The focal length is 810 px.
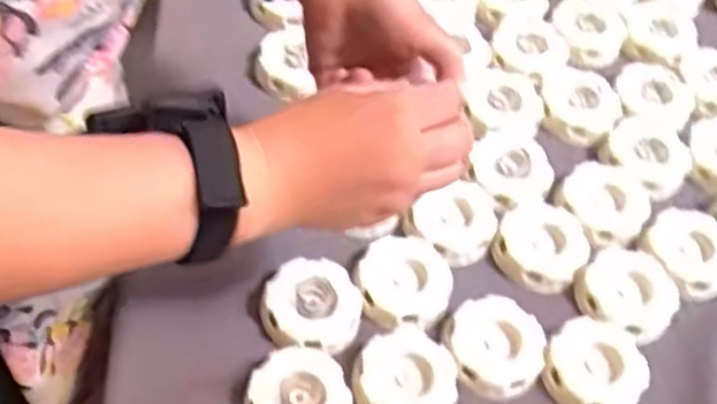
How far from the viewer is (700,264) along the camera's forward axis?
590 millimetres

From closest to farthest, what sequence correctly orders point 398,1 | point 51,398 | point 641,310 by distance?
point 398,1
point 51,398
point 641,310

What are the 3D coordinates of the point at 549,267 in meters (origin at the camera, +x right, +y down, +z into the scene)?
(0.129, 0.045, 0.569)

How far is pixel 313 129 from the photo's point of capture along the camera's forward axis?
37.1 centimetres

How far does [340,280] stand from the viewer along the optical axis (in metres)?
0.523

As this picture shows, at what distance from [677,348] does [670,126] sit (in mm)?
193

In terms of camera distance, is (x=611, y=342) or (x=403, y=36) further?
(x=611, y=342)

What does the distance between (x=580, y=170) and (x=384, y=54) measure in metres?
0.221

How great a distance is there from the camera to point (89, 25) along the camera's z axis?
0.988ft

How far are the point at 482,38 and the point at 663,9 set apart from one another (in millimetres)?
170

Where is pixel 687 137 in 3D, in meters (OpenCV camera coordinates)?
(0.252, -0.049, 0.657)

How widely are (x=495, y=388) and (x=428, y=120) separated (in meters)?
0.200

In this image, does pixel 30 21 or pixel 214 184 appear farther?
pixel 214 184

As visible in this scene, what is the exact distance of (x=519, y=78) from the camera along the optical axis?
26.36 inches

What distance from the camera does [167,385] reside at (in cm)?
48.6

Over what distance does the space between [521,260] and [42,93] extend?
1.173 feet

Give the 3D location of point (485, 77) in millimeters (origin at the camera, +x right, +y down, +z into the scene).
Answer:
(99, -98, 663)

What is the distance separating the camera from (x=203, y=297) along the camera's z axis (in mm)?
527

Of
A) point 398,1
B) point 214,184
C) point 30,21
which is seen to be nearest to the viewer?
point 30,21

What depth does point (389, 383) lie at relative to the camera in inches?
19.53

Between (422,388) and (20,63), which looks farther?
(422,388)

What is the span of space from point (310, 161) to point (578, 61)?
0.399m

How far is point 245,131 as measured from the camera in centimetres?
37.8
